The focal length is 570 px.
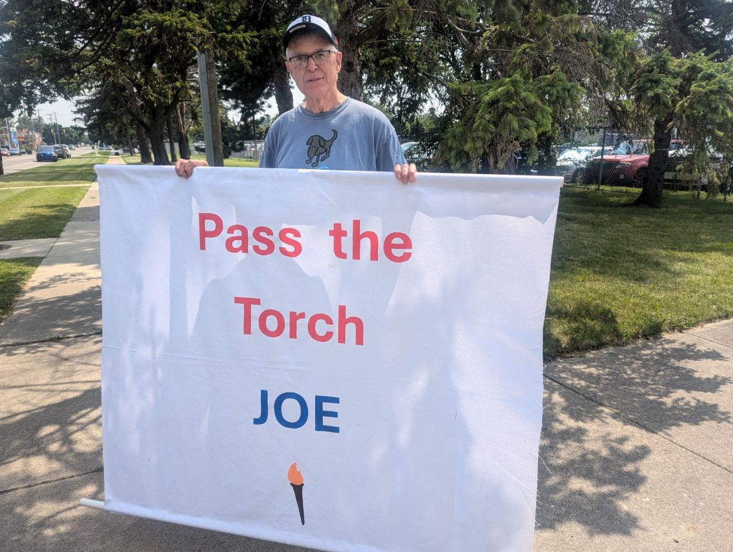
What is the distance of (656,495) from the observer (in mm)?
2626

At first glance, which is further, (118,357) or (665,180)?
(665,180)

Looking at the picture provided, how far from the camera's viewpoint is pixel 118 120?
2891cm

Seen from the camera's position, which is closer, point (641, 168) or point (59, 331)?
point (59, 331)

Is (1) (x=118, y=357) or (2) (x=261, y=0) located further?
(2) (x=261, y=0)

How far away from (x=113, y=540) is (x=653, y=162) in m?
12.9

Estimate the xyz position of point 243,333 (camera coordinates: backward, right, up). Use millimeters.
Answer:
(-2153, -465, -216)

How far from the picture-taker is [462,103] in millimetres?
4386

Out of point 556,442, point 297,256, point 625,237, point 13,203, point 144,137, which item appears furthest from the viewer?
point 144,137

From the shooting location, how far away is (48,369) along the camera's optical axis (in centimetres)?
403

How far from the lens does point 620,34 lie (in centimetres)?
375

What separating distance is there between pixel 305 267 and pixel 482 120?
1767 millimetres

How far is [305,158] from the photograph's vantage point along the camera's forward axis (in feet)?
7.81

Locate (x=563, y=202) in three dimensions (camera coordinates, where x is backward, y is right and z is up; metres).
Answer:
(-13.91, 4.84, 1.80)

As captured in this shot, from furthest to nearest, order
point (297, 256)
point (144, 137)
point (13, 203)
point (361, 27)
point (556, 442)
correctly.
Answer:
point (144, 137), point (13, 203), point (361, 27), point (556, 442), point (297, 256)

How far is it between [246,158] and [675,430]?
45.3 metres

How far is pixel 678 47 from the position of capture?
9.95 m

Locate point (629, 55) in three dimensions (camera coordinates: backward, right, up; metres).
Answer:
(-3.93, 1.83, 1.53)

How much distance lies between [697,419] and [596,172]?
15.2 metres

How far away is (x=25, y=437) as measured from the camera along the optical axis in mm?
3136

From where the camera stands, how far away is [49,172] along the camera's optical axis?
30239mm

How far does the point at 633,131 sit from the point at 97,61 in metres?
6.09

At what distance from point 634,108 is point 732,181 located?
1.62 m
